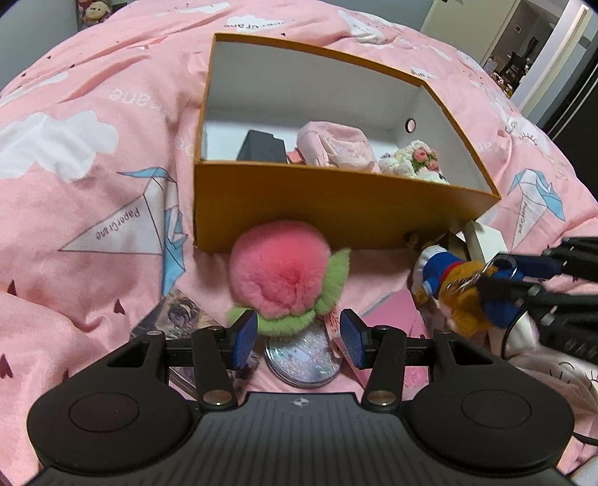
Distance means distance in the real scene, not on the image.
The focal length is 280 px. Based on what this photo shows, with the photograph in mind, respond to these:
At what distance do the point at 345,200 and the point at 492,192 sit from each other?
7.39 inches

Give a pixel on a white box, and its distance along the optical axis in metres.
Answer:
[481, 243], 0.263 metres

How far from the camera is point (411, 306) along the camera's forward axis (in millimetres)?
225

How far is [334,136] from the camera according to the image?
323 mm

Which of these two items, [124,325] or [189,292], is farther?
[189,292]

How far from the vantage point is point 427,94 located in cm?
32.8

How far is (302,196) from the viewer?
0.194 meters

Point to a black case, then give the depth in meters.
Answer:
(261, 148), 0.220 meters

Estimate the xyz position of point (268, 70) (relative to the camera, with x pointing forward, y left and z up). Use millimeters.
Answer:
(291, 40, 222)

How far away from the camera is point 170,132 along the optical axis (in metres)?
0.244

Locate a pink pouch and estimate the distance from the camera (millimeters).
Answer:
[336, 149], 315 millimeters

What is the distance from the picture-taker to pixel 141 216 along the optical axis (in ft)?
0.659

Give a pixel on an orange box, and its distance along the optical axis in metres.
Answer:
(336, 209), 0.216 metres

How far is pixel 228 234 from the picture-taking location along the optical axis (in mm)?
223

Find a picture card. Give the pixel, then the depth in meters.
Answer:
[179, 314], 0.193 meters

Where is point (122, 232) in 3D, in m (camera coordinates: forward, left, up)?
(0.186, 0.140, 0.014)

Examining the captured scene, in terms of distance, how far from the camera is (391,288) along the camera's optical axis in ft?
0.908

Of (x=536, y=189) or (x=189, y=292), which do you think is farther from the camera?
(x=536, y=189)

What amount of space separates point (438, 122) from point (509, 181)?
0.149 meters

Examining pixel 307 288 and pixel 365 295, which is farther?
pixel 365 295

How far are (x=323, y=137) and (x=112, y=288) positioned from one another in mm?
269

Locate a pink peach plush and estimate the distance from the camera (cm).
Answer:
(280, 273), 19.2 cm

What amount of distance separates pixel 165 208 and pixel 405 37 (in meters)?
1.246
